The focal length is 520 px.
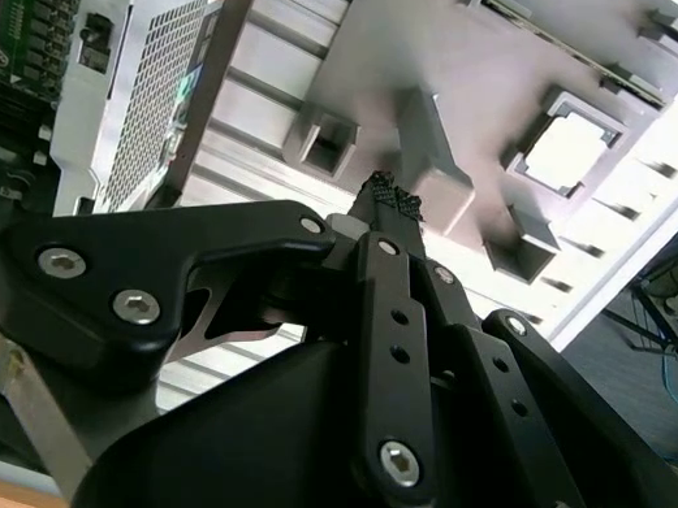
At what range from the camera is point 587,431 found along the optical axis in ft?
0.31

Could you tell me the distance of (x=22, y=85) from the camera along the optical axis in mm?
339

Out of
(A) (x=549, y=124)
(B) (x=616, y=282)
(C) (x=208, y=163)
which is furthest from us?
(B) (x=616, y=282)

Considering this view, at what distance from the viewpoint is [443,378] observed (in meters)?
0.10

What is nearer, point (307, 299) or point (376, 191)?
point (307, 299)

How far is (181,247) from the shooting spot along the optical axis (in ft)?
0.29

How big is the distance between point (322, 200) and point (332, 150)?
55 mm

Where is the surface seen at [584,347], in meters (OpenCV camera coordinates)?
(0.748, 0.285, 1.557)

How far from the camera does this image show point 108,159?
222mm

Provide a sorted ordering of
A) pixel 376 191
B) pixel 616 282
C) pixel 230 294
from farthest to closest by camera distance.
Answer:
pixel 616 282 → pixel 376 191 → pixel 230 294

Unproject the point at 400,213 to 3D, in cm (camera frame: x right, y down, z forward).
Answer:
(1.8, -1.2, 15.5)

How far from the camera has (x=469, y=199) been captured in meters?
0.23

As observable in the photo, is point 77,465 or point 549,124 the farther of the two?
point 549,124

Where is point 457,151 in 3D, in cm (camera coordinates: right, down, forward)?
(8.4, -7.3, 36.5)

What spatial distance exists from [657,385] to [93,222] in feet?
6.27

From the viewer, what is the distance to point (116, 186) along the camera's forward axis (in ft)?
0.84

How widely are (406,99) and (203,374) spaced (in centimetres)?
32.7

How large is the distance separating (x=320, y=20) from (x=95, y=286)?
299mm

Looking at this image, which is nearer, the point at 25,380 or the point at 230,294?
the point at 25,380

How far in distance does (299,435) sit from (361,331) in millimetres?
23

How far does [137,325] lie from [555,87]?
338 mm

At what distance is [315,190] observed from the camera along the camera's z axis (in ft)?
1.29

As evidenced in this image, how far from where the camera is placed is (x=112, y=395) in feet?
0.24
